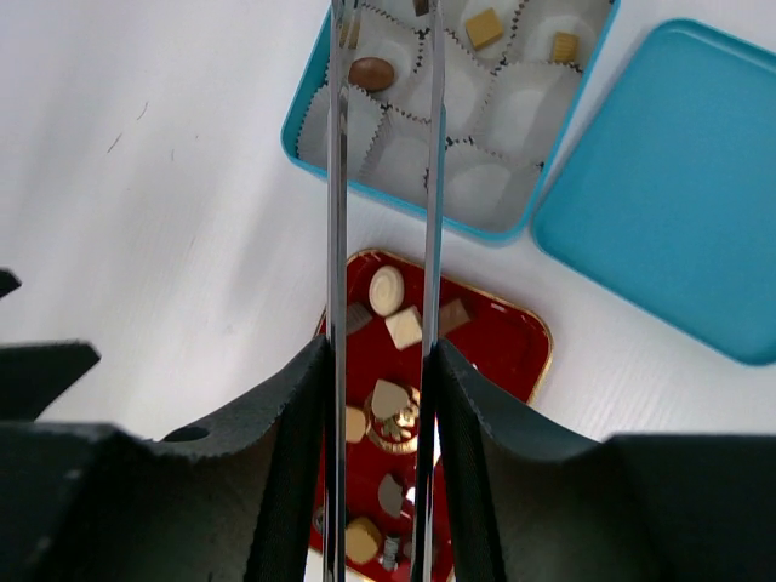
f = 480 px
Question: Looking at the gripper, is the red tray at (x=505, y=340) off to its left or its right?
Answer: right

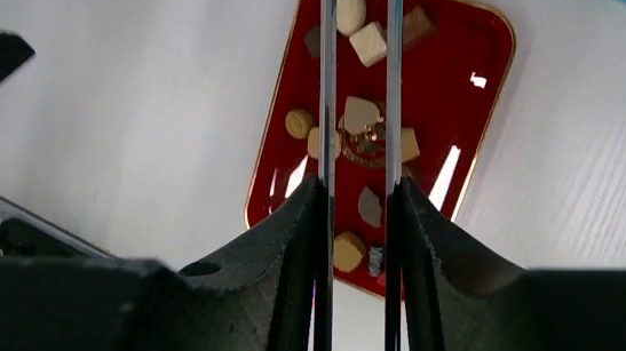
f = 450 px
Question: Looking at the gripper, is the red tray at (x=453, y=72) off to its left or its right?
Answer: right

